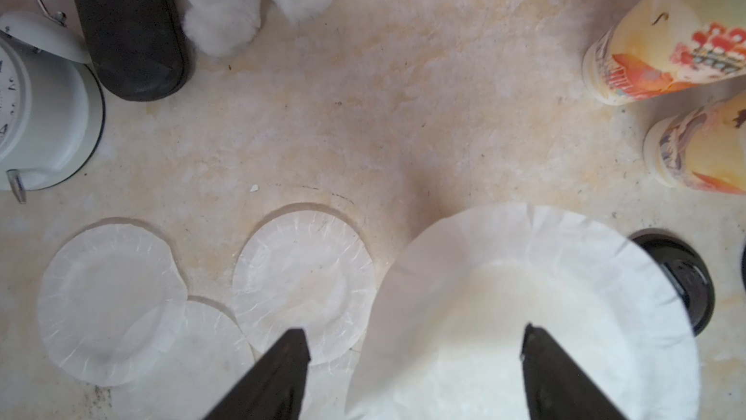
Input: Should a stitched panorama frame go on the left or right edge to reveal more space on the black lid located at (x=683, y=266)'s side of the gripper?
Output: right
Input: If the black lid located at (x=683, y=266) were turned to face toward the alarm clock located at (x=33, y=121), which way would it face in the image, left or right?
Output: left
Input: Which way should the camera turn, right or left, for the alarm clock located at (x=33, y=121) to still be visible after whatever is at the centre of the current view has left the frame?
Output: left
